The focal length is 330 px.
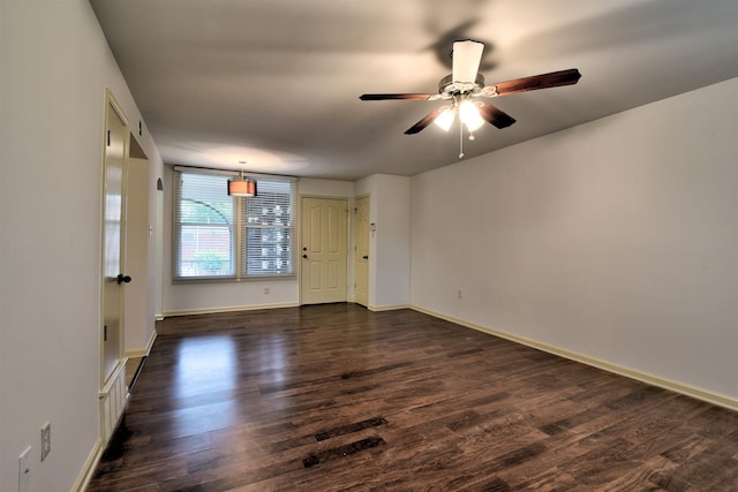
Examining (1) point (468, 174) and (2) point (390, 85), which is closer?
(2) point (390, 85)

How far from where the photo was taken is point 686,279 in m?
2.66

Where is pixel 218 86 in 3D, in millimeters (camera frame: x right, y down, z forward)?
(-1154, -1221, 2518)

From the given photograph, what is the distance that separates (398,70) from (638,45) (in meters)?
1.45

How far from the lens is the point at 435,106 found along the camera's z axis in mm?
2877

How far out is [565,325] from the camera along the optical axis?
3502 mm

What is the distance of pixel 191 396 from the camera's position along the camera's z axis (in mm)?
2561

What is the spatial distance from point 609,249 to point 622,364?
3.52ft

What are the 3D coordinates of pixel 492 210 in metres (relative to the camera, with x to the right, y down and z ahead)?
(1.64, -0.47, 4.35)

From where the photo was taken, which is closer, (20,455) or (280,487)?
(20,455)

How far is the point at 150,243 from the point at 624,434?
4.47 m

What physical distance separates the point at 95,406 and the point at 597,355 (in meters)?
4.02

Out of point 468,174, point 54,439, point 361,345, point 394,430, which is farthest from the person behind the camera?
point 468,174

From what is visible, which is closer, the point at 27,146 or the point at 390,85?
the point at 27,146

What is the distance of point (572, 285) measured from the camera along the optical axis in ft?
11.3

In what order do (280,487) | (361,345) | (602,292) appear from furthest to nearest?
1. (361,345)
2. (602,292)
3. (280,487)

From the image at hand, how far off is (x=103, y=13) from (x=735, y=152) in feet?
13.7

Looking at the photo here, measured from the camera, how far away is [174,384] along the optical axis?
2779mm

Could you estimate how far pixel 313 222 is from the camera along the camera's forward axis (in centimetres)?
619

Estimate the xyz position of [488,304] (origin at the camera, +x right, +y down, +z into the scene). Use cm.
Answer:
(160, 79, 440)

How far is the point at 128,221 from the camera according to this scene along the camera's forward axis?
3.27 m

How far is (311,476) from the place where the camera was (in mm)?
1697

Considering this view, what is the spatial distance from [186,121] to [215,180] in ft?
7.73
